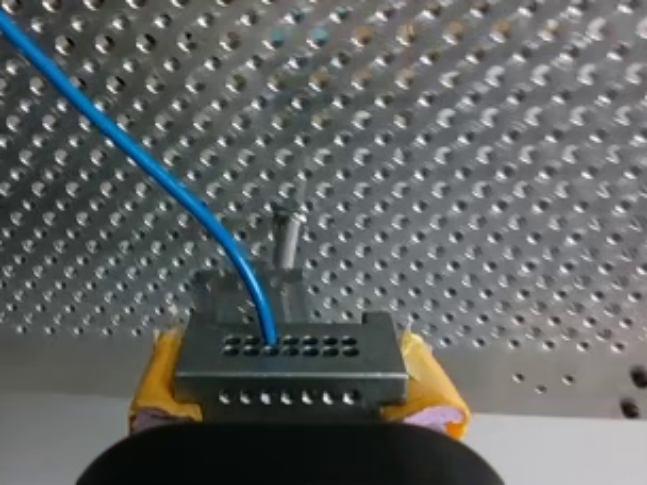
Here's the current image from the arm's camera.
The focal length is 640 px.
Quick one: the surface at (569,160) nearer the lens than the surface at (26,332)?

yep

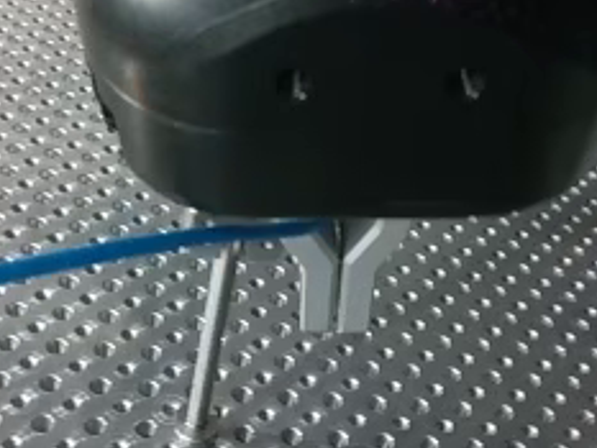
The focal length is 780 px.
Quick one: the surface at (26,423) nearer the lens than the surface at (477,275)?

yep

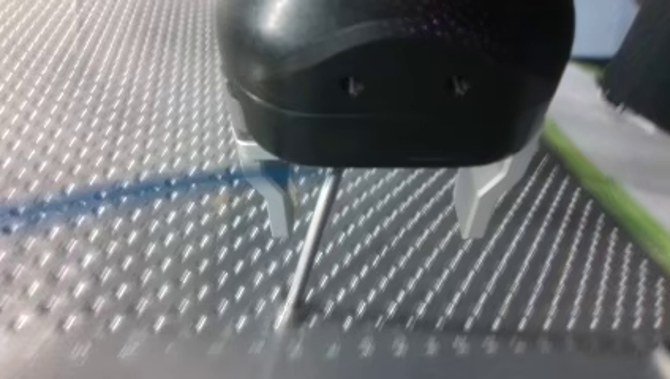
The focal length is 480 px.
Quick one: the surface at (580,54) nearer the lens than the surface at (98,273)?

nope

